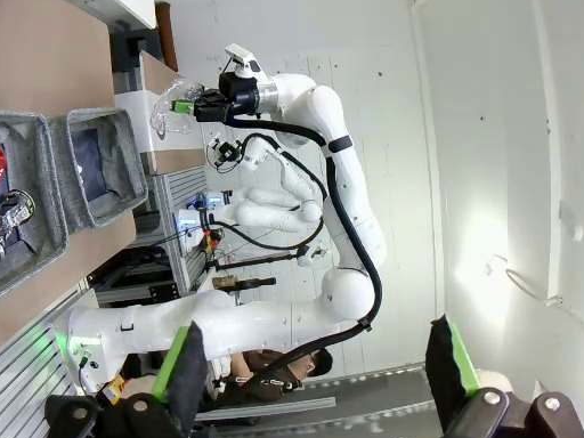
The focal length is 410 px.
Tell me the distance between the camera and pixel (444, 154). Measure in m.
I'd say 3.42 m.
Distance from camera to pixel (363, 92) minus distance to pixel (509, 189): what is it? Measure in m.
Around 1.11 m, I think.
What depth would a depth sensor at the camera report for pixel (463, 79)? Measure in m.
Approximately 2.81 m.
checking depth order, pixel (510, 282) or pixel (371, 371) nearer the camera?
Closer: pixel (510, 282)
Range to pixel (399, 165)? Measure in m.
I'd say 3.71 m.
I want to know how far pixel (510, 282) is from pixel (399, 165). Measure in m.
I'd say 1.56 m.
